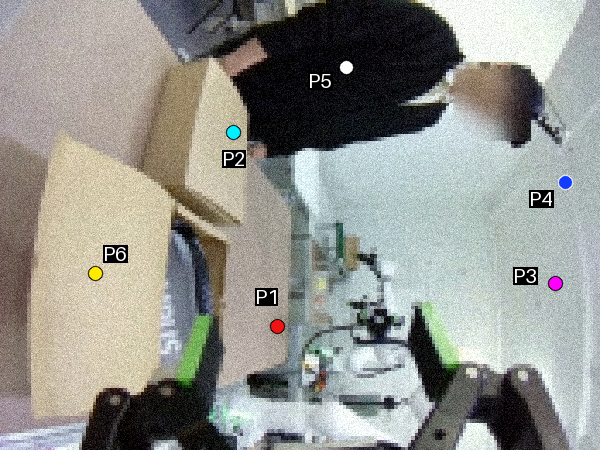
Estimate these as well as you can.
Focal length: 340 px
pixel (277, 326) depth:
1104 mm.
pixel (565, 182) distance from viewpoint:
2098 mm.
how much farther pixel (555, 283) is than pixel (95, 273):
1982 mm.
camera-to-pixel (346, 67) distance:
759 mm.
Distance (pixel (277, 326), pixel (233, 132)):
723 mm.
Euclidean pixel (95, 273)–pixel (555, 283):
3082 mm.
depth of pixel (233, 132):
580 mm.
